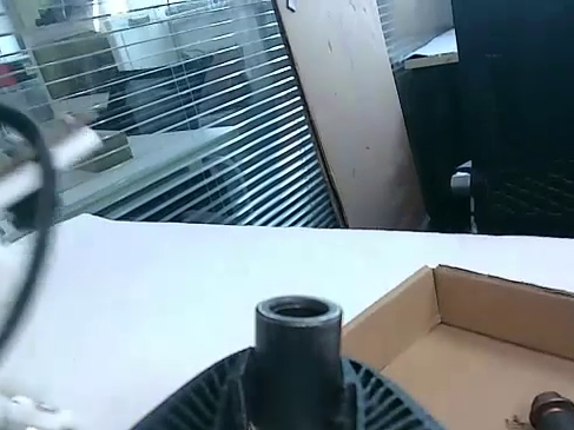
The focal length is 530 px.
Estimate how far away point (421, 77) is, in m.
1.505
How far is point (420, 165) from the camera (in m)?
1.502
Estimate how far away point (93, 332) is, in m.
0.422
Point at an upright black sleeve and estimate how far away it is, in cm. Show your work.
Position in the image: (296, 408)
Edges: (255, 382), (343, 387)
Size in pixels = sqrt((343 - 255)^2 + (387 - 382)^2) = 88 px
True size ≈ 1.9 cm
Depth = focal length * true size / size in pixels = 530 * 1.9 / 88 = 11.4 cm
